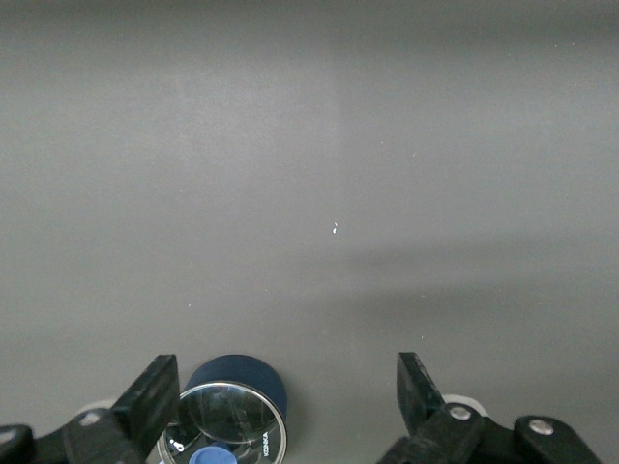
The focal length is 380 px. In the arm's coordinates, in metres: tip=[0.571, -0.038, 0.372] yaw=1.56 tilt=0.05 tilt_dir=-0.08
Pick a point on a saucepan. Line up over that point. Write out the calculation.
Saucepan: pixel (236, 405)
Spot straight below the gripper: (306, 243)
Error right in the image ≈ -0.097 m
Error up in the image ≈ -0.209 m
Image right, in the arm's axes = (cos(yaw), sin(yaw)) = (cos(1.56), sin(1.56)) = (0.011, 1.000)
Image up, in the arm's axes = (-sin(yaw), cos(yaw)) = (-1.000, 0.011)
Move = error right × image right + error up × image up = -0.097 × (0.011, 1.000) + (-0.209) × (-1.000, 0.011) = (0.208, -0.099) m
New position = tip + move = (0.571, -0.038) + (0.208, -0.099) = (0.779, -0.137) m
Length of the move = √(0.208² + (-0.099)²) = 0.230 m
Already lined up (within 0.02 m)? 0.230 ≥ 0.02, so no
